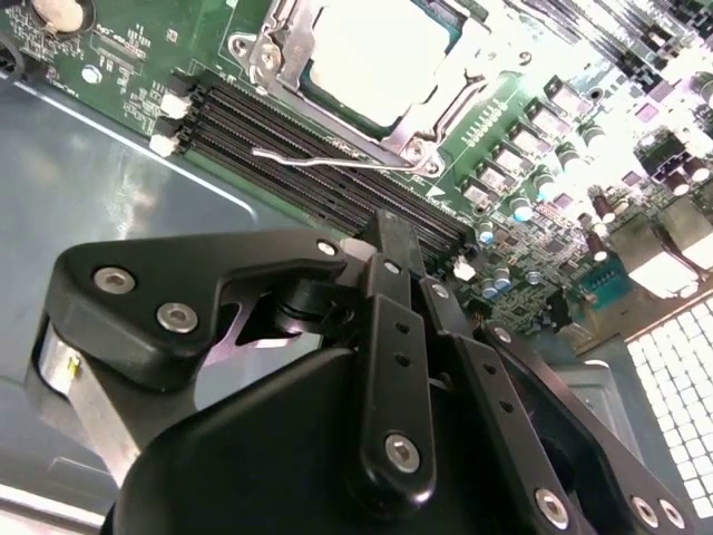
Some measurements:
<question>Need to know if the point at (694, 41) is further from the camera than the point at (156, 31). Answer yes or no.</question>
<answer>No.</answer>
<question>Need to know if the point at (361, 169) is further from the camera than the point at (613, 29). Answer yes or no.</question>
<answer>Yes.</answer>
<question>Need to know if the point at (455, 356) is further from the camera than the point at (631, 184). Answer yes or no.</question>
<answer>No.</answer>
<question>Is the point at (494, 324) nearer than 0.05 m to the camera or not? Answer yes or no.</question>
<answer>No.</answer>
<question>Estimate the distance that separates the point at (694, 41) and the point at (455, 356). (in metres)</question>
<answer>0.134 m.</answer>
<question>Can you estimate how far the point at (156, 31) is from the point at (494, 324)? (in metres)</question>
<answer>0.170 m.</answer>
